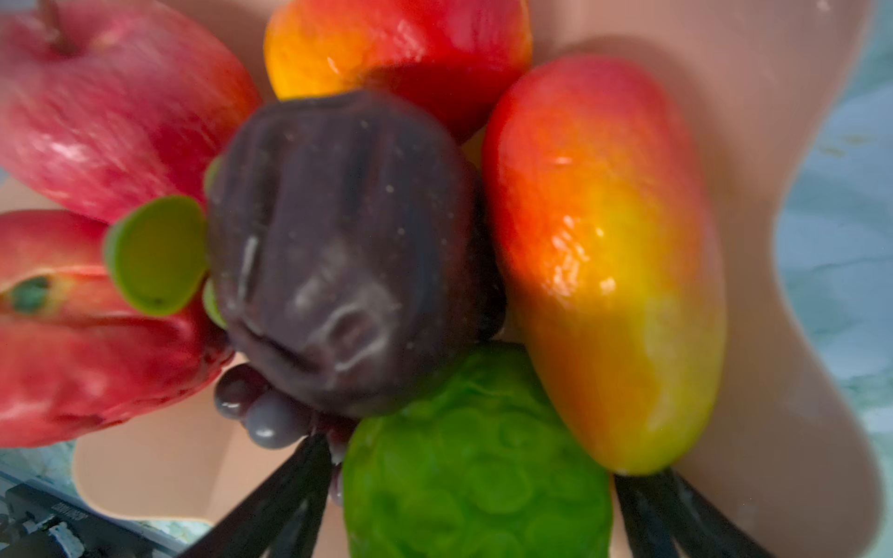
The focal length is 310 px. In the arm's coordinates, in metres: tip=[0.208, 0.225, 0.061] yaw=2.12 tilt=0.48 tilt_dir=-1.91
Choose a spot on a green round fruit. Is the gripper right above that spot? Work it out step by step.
Green round fruit: pixel (472, 477)
Spot straight below the gripper: (468, 448)
Gap right in the picture ~ 0.010 m
Gap up in the picture ~ 0.013 m (measured parallel to the ground, though from here the point appears below the landing spot)
Picture right, in the arm's axes = (cos(yaw), sin(yaw)) = (cos(2.12), sin(2.12)) = (-0.522, 0.853)
Picture up, in the arm's axes = (-sin(yaw), cos(yaw)) = (-0.853, -0.522)
Move = gap right * picture right + gap up * picture up = 0.010 * (-0.522, 0.853) + 0.013 * (-0.853, -0.522) = (-0.016, 0.002) m
Target = tip + move = (0.208, 0.225) + (-0.016, 0.002) = (0.192, 0.227) m
Distance to move = sqrt((-0.016)**2 + 0.002**2) = 0.016 m
Lined up (within 0.02 m)? 0.016 < 0.02, so yes
